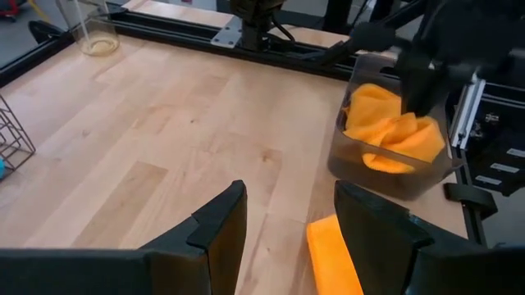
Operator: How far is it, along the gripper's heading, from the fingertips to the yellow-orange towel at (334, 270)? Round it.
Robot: 10 cm
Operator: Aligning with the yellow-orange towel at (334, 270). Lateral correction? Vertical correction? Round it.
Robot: Right by 5 cm, down by 14 cm
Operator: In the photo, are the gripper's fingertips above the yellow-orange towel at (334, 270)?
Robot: Yes
